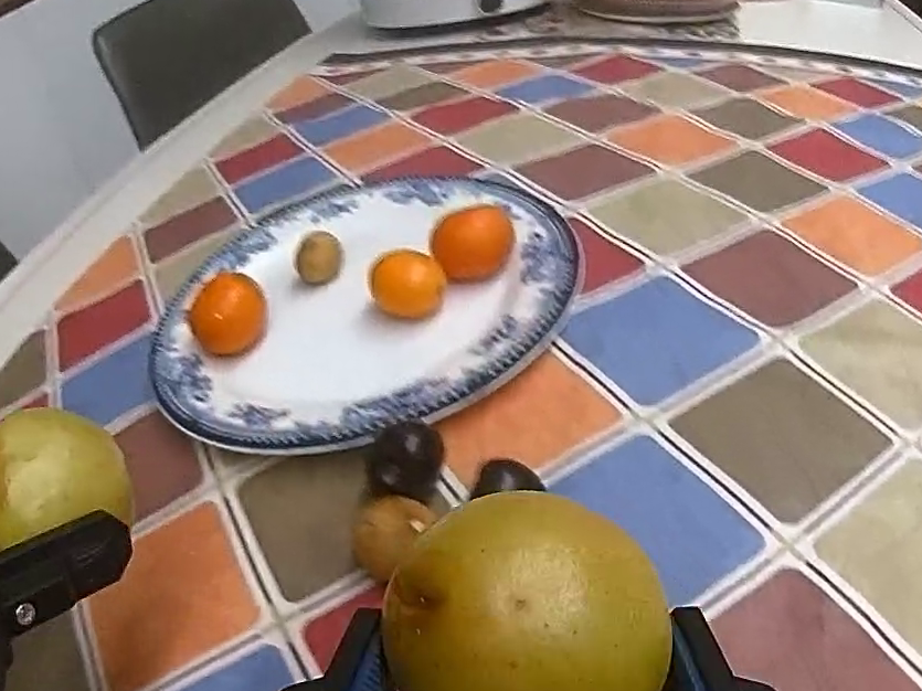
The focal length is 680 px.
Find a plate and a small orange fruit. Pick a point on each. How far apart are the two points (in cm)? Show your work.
Plate: pixel (336, 371), depth ≈ 29.2 cm
Small orange fruit: pixel (409, 280), depth ≈ 29.3 cm
Difference across the image ≈ 5.1 cm
Depth difference = 29.3 - 29.2 = 0.1 cm
Total distance = sqrt(difference across the image^2 + depth difference^2) = sqrt(5.1^2 + 0.1^2) = 5.1 cm
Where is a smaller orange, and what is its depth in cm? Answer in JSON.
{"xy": [225, 316], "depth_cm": 29.0}
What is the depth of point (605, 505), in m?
0.23
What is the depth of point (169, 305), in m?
0.33
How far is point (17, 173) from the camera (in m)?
0.82
